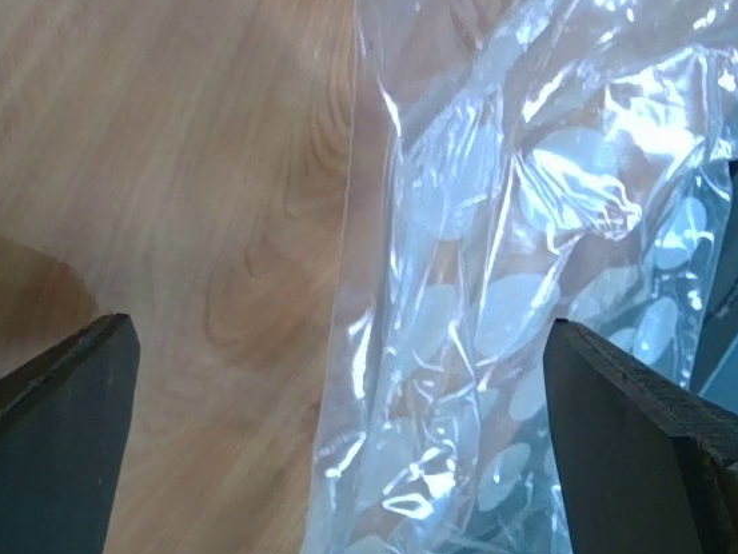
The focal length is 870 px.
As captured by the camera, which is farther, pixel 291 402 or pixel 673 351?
pixel 673 351

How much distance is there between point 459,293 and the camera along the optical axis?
0.759ft

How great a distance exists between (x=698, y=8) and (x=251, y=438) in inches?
6.23

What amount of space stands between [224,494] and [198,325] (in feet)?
0.178

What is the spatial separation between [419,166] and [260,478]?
85 millimetres

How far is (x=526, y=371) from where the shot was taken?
0.274 meters

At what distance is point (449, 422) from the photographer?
257 millimetres

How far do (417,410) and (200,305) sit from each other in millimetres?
91

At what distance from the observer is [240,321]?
0.181 meters

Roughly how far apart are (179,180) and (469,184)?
0.278 ft

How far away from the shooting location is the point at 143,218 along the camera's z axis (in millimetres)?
150

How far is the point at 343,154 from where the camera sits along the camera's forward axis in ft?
0.586

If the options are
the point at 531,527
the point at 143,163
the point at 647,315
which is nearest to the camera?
the point at 143,163

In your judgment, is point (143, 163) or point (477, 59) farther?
point (477, 59)

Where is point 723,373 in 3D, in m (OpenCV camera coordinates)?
(0.185, 0.050, 0.459)

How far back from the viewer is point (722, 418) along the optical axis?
0.350 feet

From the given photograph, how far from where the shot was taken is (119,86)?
0.134 metres

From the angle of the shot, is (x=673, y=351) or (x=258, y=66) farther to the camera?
(x=673, y=351)

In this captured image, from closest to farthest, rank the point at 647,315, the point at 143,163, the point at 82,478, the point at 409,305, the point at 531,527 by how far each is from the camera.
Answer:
the point at 82,478, the point at 143,163, the point at 409,305, the point at 647,315, the point at 531,527

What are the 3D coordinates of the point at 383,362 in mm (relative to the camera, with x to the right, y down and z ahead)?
(4, 21, 221)

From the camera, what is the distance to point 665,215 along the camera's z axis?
28.4 centimetres

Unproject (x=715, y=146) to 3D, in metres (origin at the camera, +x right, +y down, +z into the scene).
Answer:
(0.110, -0.042, 0.275)
